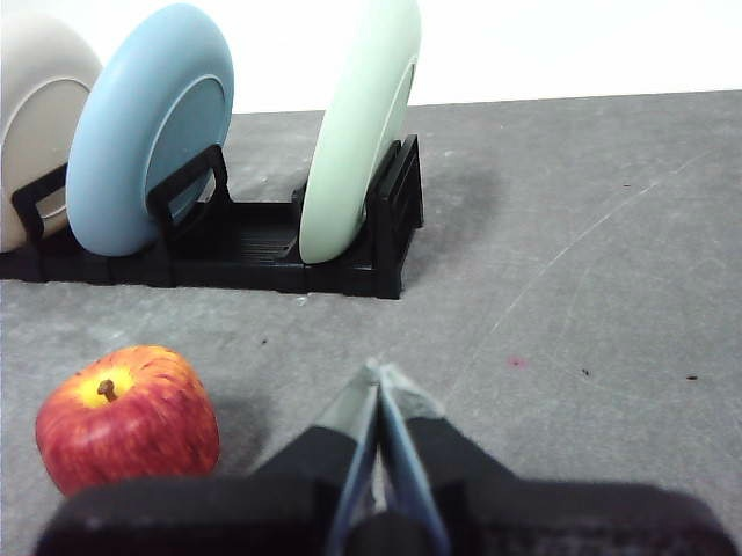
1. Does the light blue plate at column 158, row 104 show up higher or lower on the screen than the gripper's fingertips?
higher
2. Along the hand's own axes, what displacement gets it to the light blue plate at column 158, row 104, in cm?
14.0 to the left, then 5.4 up, then 23.6 forward
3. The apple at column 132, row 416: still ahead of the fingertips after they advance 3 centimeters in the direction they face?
yes
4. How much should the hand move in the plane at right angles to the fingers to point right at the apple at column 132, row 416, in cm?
10.1 to the left, then 5.8 down
